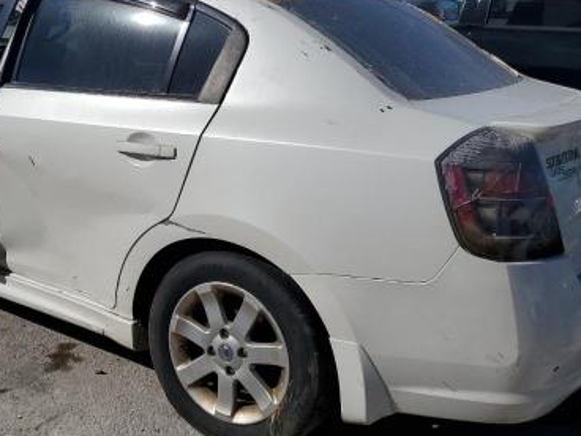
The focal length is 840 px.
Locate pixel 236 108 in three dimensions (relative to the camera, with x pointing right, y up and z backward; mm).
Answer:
(-187, 374, -2867)

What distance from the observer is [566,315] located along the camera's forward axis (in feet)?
8.71

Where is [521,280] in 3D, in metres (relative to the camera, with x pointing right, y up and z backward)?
(0.67, -0.18, -2.54)

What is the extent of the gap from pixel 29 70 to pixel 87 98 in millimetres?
409

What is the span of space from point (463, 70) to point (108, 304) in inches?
66.2

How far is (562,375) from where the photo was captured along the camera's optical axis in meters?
2.73

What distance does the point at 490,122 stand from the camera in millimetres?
2684

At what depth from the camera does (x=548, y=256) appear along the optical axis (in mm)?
2621

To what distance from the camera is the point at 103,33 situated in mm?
3264

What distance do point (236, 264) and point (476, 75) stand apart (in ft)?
4.32

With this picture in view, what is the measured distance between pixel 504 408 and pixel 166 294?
121cm

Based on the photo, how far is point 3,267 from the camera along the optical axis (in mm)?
3563

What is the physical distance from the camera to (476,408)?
105 inches

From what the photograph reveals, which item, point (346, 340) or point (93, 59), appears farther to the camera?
point (93, 59)

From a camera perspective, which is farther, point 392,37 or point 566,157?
point 392,37

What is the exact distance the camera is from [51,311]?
11.2 feet

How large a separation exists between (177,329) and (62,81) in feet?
3.63

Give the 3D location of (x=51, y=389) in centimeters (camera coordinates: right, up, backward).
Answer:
(-98, -70, -338)

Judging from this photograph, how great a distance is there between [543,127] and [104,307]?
173 cm

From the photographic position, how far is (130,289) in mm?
3159
